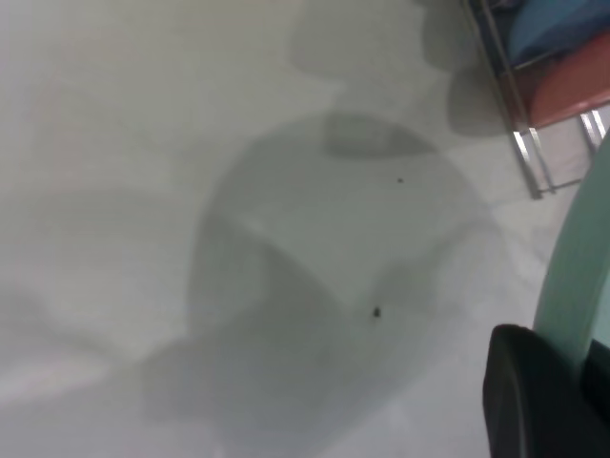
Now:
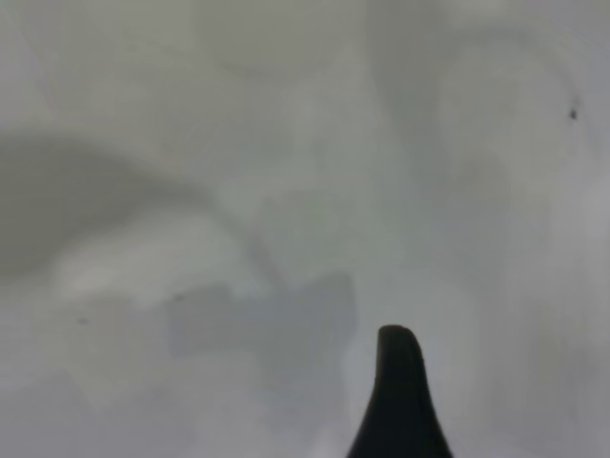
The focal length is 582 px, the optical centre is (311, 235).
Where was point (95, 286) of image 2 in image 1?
out of view
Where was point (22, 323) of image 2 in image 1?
out of view
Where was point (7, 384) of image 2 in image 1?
out of view
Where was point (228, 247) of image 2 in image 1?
out of view
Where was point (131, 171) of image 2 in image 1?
out of view
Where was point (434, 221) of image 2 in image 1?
[197, 441]
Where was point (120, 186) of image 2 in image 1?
out of view
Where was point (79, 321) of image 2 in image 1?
out of view
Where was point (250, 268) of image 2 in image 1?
out of view
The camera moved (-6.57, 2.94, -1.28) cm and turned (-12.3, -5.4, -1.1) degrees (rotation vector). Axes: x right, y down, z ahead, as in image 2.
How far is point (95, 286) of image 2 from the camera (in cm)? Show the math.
In image 1: out of view, so can't triangulate
Depth ≈ 15.5 cm
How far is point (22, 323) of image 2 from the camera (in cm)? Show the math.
In image 1: out of view, so can't triangulate
Depth ≈ 14.6 cm
